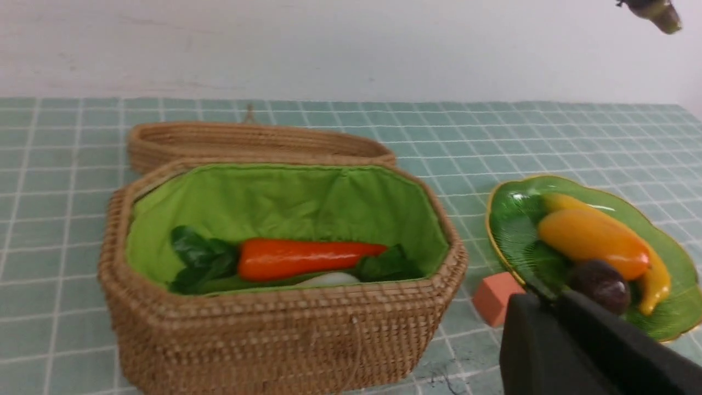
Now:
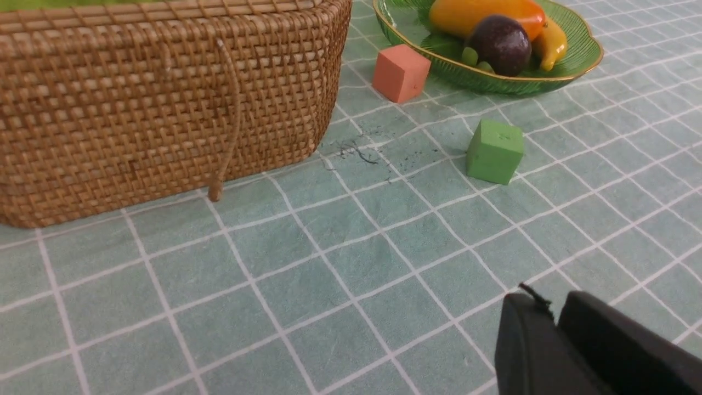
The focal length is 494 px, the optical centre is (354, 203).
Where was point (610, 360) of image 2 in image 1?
on the gripper
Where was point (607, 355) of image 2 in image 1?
on the gripper
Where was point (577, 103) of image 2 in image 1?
hidden
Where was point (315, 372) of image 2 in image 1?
out of view
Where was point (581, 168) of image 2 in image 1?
out of view
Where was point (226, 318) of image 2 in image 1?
out of view
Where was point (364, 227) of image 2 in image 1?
out of view
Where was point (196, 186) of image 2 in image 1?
out of view
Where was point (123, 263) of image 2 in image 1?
out of view
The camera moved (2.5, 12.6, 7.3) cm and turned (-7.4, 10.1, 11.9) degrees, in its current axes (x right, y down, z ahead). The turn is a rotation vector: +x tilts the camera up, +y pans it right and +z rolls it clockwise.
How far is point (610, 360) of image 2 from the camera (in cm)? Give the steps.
Same point in image 1: it moves with the camera, so can't triangulate
Depth by eye ≈ 9.0 cm
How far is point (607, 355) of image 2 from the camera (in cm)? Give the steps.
Same point in image 1: it moves with the camera, so can't triangulate
Depth by eye ≈ 9.2 cm
